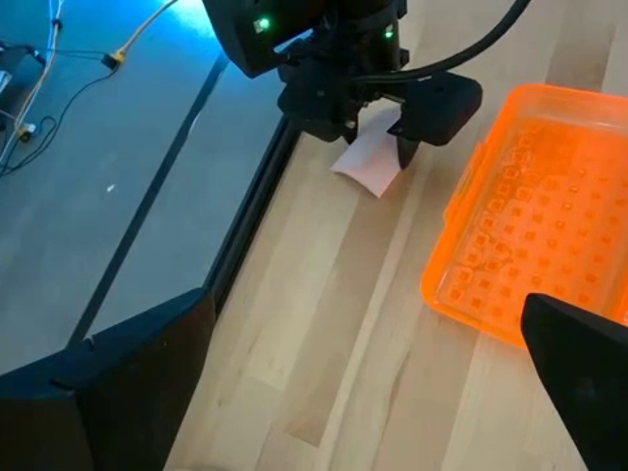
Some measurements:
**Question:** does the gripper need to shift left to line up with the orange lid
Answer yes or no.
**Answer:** No.

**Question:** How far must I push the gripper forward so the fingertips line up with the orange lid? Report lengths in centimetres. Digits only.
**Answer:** 23.8

